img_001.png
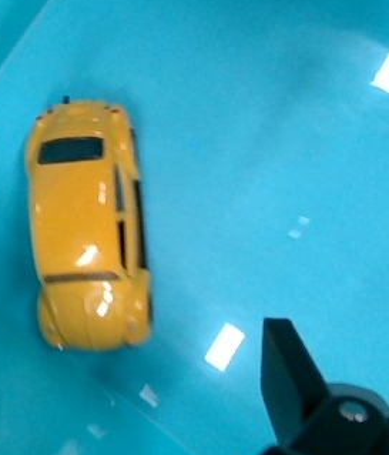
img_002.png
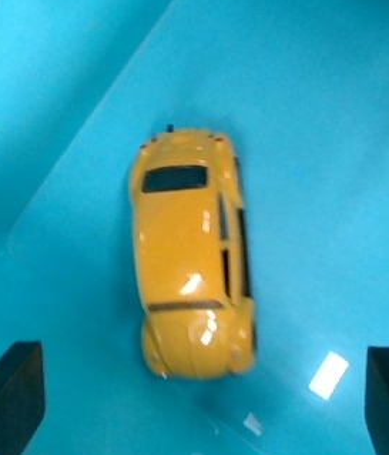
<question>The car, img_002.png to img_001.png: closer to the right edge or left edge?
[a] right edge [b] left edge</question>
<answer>b</answer>
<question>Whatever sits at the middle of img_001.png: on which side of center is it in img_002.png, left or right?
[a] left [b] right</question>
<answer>b</answer>
